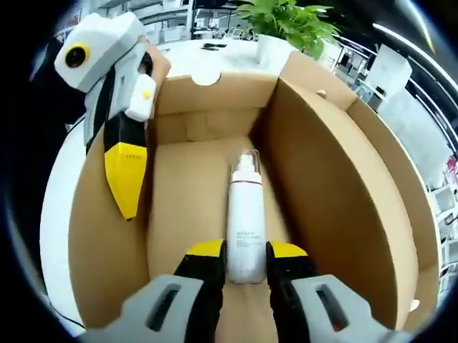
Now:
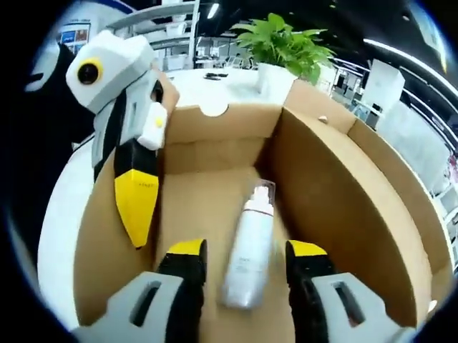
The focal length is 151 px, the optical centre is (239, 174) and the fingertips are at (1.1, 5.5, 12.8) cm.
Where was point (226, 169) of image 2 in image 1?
[219, 139]
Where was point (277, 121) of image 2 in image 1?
[272, 92]
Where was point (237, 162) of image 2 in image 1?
[230, 132]
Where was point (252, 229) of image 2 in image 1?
[245, 200]
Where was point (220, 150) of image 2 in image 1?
[212, 120]
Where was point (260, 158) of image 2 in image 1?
[254, 128]
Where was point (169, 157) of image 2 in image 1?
[160, 128]
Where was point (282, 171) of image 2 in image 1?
[276, 142]
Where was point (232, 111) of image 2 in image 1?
[225, 81]
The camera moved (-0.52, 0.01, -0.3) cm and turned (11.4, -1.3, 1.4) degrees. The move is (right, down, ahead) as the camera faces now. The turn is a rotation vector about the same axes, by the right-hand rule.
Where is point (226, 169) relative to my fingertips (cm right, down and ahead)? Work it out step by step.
Same point in image 1: (219, 139)
Lens distortion: small
Without the rotation = (219, 139) rotated by (-11.4, 1.3, -1.4) degrees = (222, 170)
Shift in x = 222 - 226 = -4 px, too small to triangulate
Estimated depth ≈ 19.7 cm
Right of the camera = (x - centre x) × depth / focal length = (226 - 239) × 19.7 / 151 = -1.7 cm
Down from the camera = (y - centre y) × depth / focal length = (169 - 174) × 19.7 / 151 = -0.7 cm
From the fingertips = (right, down, depth) - fingertips = (-1.7, -0.7, 19.7) - (1.1, 5.5, 12.8) = (-2.8, -6.2, 6.9) cm
Between the fingers? no
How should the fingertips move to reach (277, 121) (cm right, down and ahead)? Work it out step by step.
Same point in image 1: (272, 92)
Lens distortion: too large to triangulate
Estimated depth ≈ 16.0 cm
Right of the camera ≈ 4.3 cm
Down from the camera ≈ -6.0 cm
From the fingertips = (right, down, depth) - fingertips = (4.3, -6.0, 16.0) - (1.1, 5.5, 12.8) = (3.2, -11.5, 3.2) cm
Between the fingers? no
